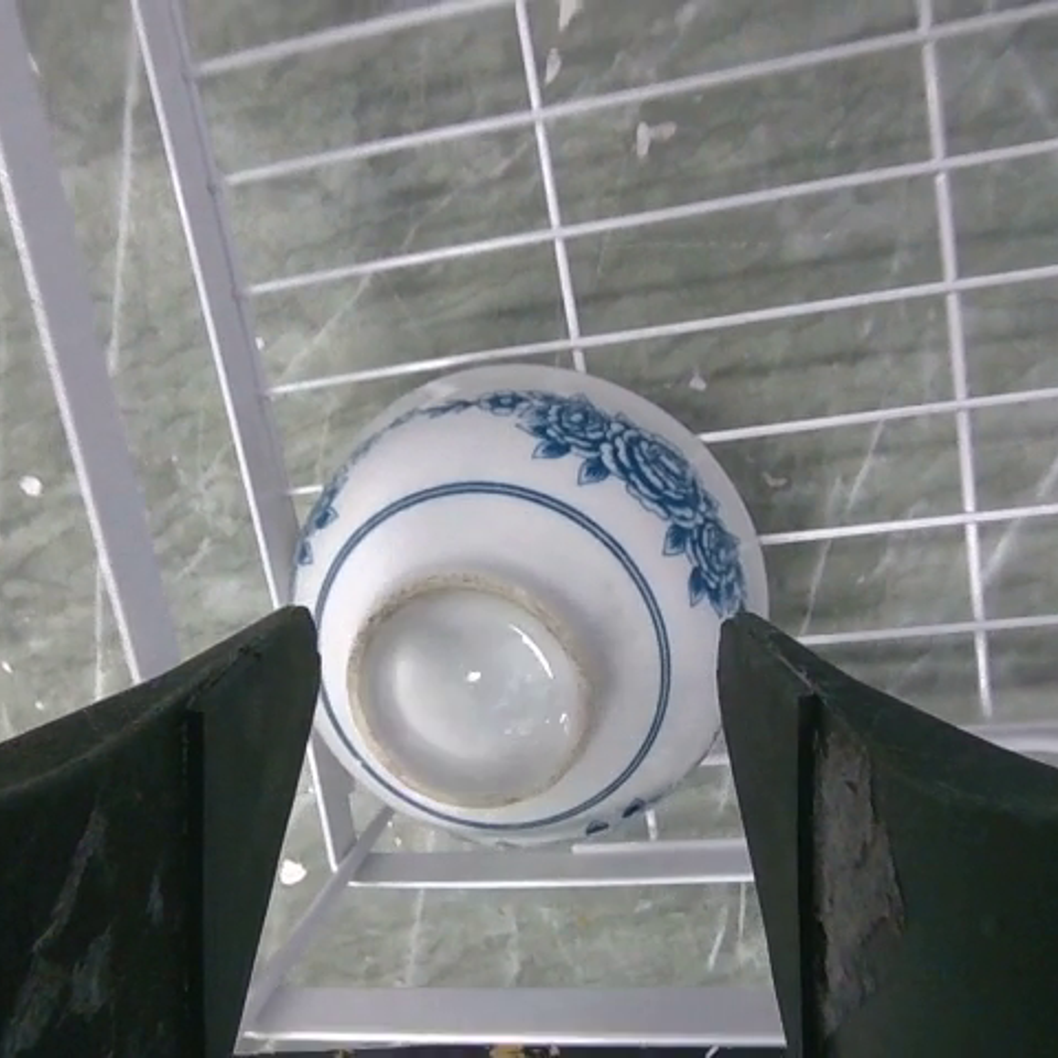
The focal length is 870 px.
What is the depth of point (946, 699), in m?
0.251
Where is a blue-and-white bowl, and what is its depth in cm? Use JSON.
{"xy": [530, 552], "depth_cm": 16.3}
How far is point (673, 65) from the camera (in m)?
0.230
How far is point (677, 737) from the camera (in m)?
0.174
